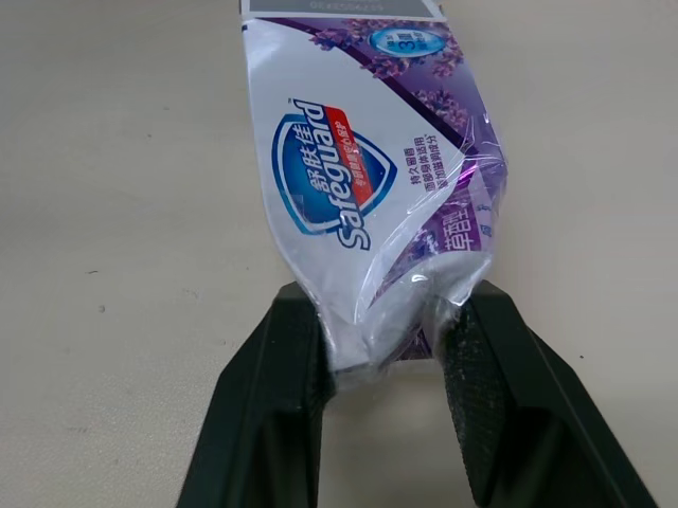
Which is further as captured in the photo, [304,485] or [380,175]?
[380,175]

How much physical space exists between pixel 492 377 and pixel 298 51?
3.81 inches

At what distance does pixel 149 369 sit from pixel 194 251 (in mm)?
33

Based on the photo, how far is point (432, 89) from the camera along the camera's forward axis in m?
0.108

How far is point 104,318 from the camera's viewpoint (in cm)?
10.8

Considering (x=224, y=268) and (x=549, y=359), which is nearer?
(x=549, y=359)

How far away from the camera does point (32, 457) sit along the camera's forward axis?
0.303 feet

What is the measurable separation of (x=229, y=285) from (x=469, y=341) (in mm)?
67

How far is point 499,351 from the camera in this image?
0.065 meters

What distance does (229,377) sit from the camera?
64 millimetres

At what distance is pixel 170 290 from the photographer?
0.367 ft

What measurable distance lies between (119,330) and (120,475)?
3.4 cm

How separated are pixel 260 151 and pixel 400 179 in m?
0.034

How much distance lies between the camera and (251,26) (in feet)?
0.388

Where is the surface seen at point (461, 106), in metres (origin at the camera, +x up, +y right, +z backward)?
(0.038, 0.031, -0.106)

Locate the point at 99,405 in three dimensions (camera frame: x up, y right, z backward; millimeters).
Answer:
(-36, -58, -98)

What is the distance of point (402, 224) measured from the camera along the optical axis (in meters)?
0.086

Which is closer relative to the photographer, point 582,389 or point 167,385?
point 582,389

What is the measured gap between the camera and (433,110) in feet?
0.342

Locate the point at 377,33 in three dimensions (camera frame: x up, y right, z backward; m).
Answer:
(0.064, 0.011, -0.119)

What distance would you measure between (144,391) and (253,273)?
0.040 metres
